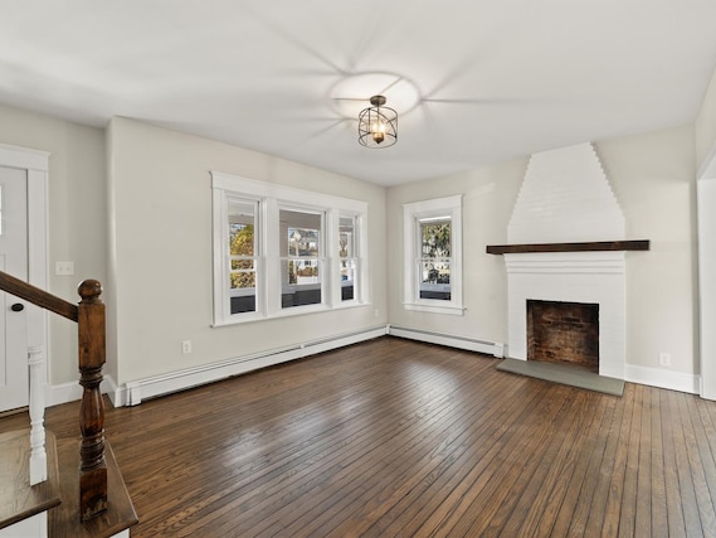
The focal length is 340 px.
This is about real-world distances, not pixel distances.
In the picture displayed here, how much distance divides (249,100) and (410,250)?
3.55 metres

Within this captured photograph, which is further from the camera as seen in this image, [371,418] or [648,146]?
[648,146]

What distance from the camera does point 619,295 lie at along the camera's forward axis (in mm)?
3704

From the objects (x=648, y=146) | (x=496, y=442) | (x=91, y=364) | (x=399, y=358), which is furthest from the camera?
(x=399, y=358)

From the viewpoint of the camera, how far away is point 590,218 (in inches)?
153

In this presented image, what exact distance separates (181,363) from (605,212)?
16.0ft

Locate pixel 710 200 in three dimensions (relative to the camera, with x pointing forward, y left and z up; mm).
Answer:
(3135, -3277, 633)

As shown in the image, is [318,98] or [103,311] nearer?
[103,311]

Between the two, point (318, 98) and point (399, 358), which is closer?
point (318, 98)

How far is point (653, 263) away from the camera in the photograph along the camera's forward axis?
3.53 m

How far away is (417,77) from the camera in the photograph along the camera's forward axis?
2.53 meters

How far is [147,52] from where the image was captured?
2.24m

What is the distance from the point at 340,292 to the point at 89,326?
382 centimetres

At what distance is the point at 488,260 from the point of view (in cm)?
479

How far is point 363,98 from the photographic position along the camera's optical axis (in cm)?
284

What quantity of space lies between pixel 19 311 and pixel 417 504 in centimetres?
362

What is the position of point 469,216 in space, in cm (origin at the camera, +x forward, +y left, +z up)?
(498, -165, 78)

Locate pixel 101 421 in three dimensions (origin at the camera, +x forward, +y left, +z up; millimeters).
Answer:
(1577, 1177, -698)

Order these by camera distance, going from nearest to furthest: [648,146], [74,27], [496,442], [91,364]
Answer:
[91,364] < [74,27] < [496,442] < [648,146]

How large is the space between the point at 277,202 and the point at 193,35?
235 centimetres

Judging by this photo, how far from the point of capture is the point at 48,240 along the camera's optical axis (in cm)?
315

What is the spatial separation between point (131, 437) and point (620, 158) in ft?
17.5

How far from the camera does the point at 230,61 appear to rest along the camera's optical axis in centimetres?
234
